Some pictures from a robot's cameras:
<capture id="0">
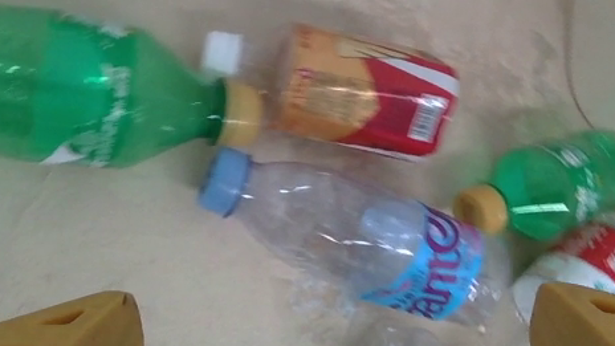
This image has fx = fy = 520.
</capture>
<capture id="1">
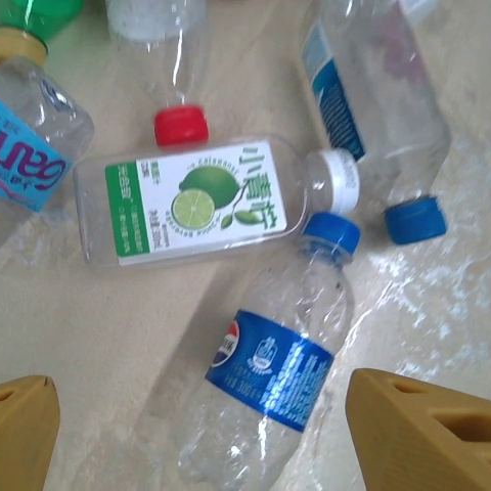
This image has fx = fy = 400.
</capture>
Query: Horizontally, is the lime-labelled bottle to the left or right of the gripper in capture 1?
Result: left
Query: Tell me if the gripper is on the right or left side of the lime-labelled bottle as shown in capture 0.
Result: left
